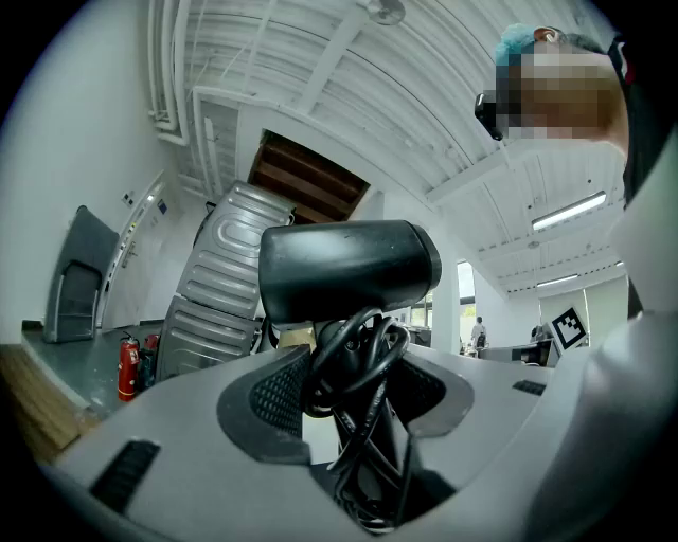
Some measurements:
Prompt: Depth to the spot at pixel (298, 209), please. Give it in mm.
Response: 1834mm

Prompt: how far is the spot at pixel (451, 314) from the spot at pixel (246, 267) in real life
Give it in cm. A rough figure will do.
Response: 186cm

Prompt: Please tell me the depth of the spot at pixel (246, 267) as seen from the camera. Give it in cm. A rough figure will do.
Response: 87cm

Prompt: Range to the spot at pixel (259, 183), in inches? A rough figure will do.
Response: 63in

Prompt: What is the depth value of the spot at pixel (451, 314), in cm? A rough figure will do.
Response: 142cm

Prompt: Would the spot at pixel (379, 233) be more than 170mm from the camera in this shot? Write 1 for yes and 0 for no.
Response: 0

